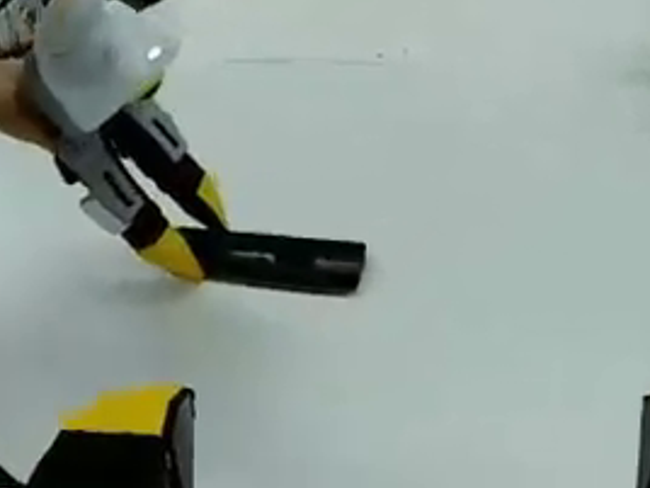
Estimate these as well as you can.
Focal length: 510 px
Is the point at (338, 375) more distant from the camera than 12 centimetres? Answer yes or no. -> yes
For the log: distance between the point at (338, 375) and the point at (626, 328)? -> 17.2 centimetres
Is the gap between the camera and the point at (440, 137) smaller than 30 centimetres? Answer yes or no. -> no
nearer the camera? the point at (626, 328) or the point at (20, 290) -> the point at (626, 328)
what depth is the point at (93, 47) at -> 23.3 centimetres
distance camera the point at (27, 93) -> 25.4 centimetres
How far back from the lens is the point at (149, 183)? -> 46.5 centimetres
How far apart are the point at (27, 93) and the point at (149, 183) in real space, point to point? -> 21.2 centimetres
